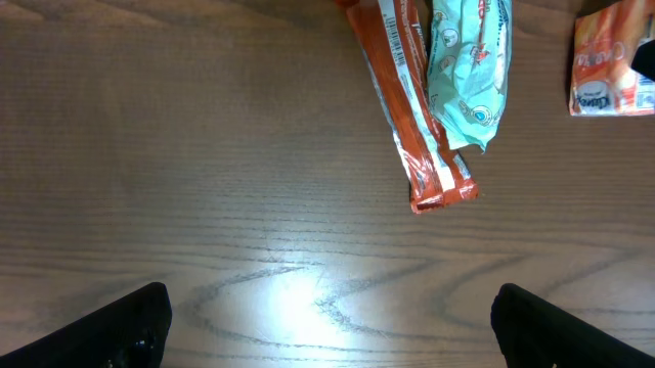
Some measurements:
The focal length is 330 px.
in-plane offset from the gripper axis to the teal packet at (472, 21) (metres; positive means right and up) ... [0.09, 0.07]
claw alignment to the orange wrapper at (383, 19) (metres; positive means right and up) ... [0.03, 0.07]
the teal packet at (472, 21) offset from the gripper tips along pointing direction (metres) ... 0.16
